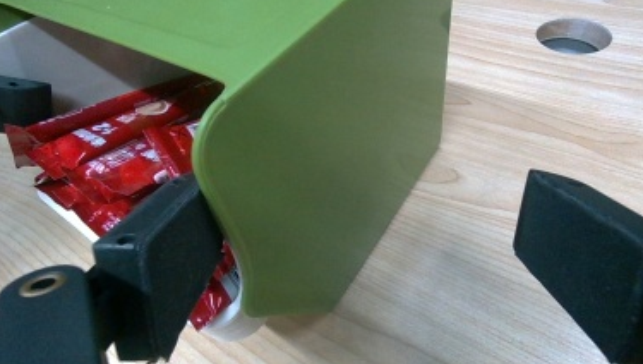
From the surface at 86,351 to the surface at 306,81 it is 0.071 m.
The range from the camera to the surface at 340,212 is 0.140 m.
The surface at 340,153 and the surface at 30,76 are 0.137 m apart.
